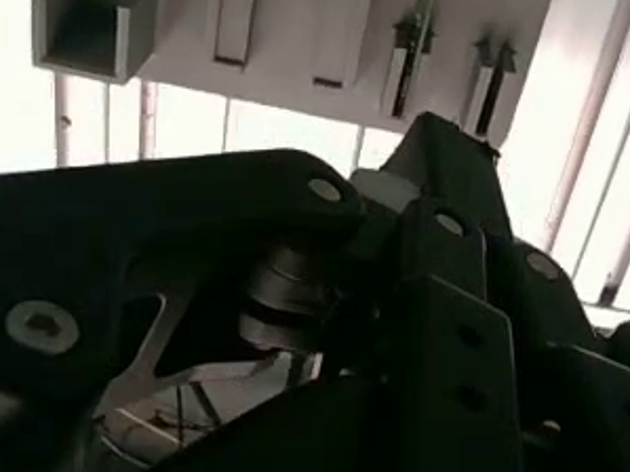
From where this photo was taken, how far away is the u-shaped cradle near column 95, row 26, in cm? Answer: 35.6 cm.
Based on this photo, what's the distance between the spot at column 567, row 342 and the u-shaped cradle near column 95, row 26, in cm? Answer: 29.1 cm.
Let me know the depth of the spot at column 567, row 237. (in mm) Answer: 405 mm.
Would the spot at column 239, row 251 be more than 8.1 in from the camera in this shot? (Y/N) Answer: N.
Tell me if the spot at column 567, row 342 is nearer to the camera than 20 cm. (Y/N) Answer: Y.
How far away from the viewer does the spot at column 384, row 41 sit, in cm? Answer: 35.1 cm.
